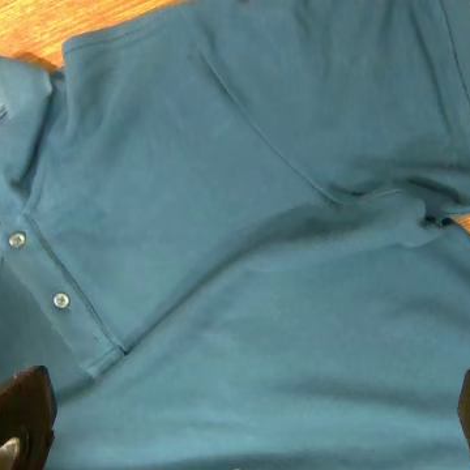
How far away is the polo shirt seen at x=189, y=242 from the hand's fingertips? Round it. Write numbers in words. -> Twenty-three centimetres.
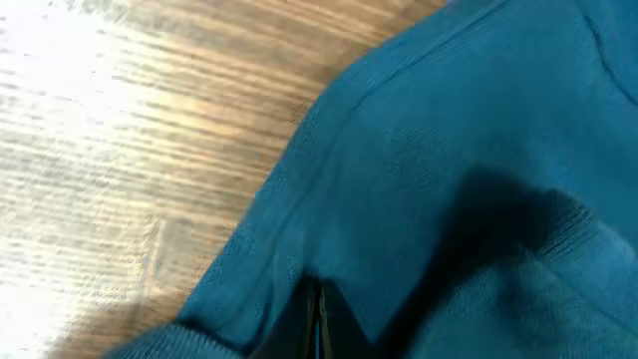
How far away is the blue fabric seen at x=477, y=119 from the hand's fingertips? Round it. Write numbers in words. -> Seven centimetres.
